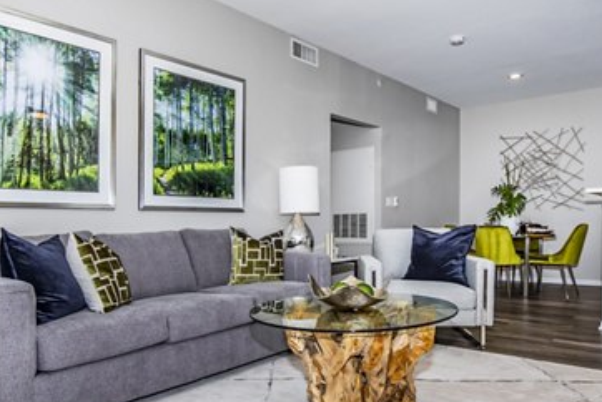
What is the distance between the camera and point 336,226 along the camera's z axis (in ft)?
22.0

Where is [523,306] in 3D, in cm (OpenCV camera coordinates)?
(237, 113, 519)

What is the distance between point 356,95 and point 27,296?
14.3 ft

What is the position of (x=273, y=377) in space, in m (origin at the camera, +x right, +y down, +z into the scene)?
(-0.16, 1.04, 2.91)

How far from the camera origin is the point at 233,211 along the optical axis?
13.9ft

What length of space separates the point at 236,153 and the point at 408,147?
317 centimetres

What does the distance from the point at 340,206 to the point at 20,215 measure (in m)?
4.27

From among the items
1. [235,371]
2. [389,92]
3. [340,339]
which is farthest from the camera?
[389,92]

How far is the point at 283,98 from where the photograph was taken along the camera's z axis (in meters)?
4.79

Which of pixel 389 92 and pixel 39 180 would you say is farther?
pixel 389 92

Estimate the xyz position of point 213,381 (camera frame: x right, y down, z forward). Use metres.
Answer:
(-0.50, 1.04, 2.87)

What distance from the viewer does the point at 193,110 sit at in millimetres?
3940

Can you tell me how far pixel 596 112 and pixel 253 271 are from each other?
5729 millimetres

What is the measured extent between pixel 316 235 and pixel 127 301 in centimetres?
271

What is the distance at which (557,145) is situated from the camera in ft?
23.3

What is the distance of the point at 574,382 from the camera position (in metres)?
2.73

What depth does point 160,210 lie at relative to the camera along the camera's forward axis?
3.71 metres

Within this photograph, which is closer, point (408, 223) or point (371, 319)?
point (371, 319)

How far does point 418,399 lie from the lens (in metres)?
2.52

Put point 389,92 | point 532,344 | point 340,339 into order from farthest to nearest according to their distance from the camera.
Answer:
point 389,92 → point 532,344 → point 340,339

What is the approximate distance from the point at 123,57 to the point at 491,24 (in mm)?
3233

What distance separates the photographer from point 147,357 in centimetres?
251

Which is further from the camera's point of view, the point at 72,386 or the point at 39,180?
the point at 39,180
